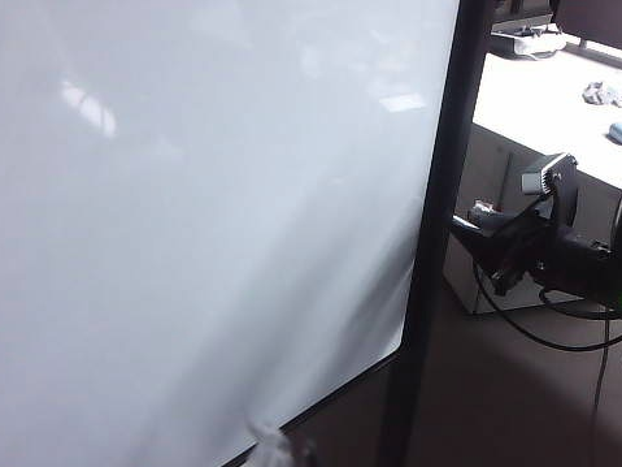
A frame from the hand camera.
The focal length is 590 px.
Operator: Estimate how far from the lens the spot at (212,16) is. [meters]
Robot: The spot at (212,16) sits about 0.363 meters away.
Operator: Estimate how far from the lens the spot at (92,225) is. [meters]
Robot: The spot at (92,225) sits about 0.374 meters away.
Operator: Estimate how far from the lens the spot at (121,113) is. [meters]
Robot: The spot at (121,113) sits about 0.353 meters away.
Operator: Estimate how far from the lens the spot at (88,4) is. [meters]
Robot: The spot at (88,4) sits about 0.315 meters away.
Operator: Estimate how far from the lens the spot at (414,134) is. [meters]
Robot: The spot at (414,134) sits about 0.551 meters away.
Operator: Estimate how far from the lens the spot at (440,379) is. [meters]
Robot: The spot at (440,379) sits about 1.600 meters away.
